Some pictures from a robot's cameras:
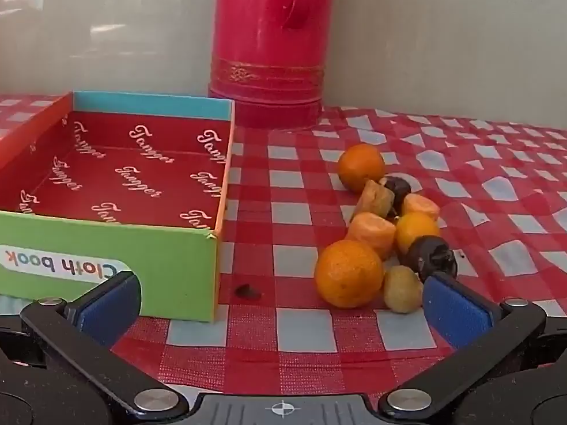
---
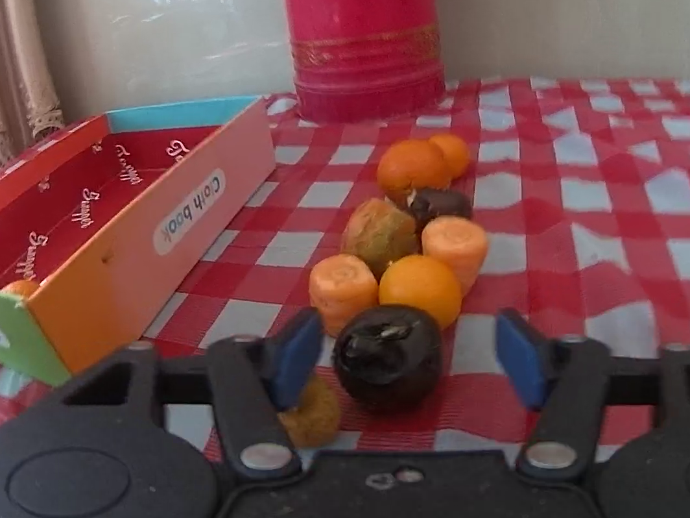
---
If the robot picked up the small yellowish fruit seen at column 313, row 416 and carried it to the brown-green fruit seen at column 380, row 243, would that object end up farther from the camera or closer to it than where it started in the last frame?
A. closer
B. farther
B
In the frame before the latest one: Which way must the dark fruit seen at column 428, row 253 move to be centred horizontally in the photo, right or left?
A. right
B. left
B
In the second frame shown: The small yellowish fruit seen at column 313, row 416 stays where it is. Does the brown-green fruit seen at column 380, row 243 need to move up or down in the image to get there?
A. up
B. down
B
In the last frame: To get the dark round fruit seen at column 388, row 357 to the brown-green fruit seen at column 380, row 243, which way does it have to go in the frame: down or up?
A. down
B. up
B
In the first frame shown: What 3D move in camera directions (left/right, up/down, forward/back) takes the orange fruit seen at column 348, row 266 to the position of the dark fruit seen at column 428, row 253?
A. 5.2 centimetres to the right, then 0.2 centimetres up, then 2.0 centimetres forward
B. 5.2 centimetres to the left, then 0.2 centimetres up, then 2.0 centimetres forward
A
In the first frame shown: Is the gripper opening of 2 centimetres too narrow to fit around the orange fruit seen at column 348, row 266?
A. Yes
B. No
A
